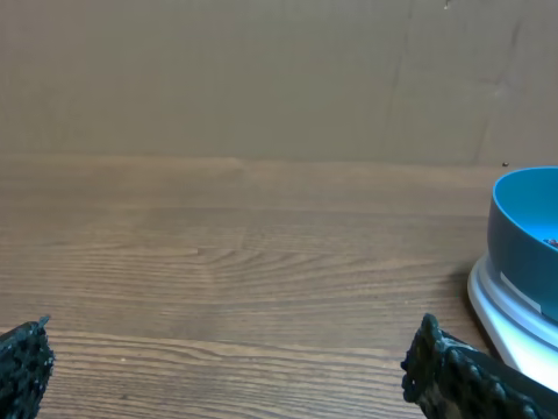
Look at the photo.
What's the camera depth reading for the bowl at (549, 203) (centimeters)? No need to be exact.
34
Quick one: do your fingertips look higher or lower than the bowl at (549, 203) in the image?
lower
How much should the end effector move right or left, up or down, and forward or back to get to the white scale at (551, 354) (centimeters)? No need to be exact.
22 to the right, 13 down, 12 forward
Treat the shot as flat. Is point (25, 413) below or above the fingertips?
below
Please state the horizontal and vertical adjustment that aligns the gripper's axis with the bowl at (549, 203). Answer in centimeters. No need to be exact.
28 to the right, 7 down
